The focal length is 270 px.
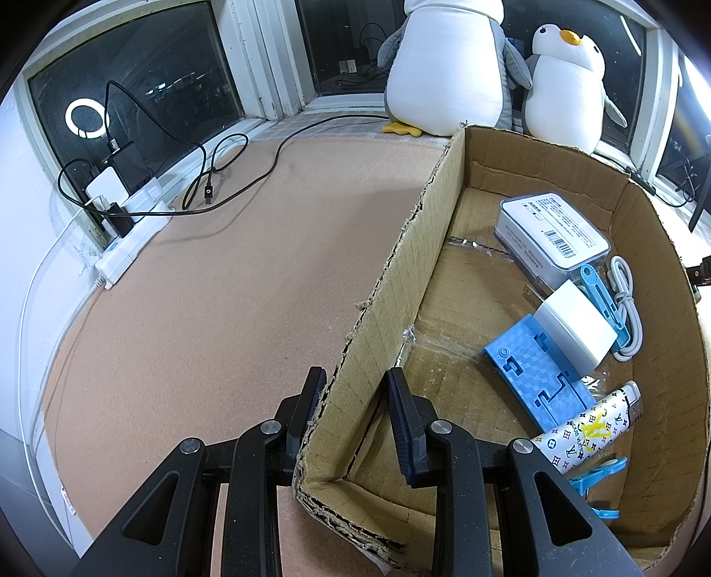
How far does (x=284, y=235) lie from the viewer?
218 millimetres

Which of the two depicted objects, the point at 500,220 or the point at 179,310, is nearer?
the point at 500,220

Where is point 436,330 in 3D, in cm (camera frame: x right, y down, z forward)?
(4.4, 1.6, 14.5)

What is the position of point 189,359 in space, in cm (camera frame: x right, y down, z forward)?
(-11.7, 3.9, 16.1)

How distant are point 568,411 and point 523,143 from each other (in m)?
0.201

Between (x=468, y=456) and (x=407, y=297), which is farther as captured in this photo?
(x=407, y=297)

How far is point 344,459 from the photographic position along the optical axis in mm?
96

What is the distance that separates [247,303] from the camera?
18.2 cm

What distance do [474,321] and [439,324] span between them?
0.069 feet

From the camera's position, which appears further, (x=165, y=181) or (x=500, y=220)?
(x=165, y=181)

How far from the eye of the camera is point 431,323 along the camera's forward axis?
14.9 centimetres

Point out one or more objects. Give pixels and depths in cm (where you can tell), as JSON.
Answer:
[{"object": "blue phone stand", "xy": [538, 377], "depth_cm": 11.0}, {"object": "patterned lighter", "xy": [591, 428]}, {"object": "cardboard box", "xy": [400, 284], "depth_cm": 11.2}, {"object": "white charger", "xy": [573, 331], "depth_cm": 10.6}]

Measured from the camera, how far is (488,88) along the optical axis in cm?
23.1

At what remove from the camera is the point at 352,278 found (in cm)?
18.1

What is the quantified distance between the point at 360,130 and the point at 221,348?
0.352 meters

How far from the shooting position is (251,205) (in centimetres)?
25.7

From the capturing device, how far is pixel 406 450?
7.4 cm

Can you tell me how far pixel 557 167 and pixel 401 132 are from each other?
0.734 feet
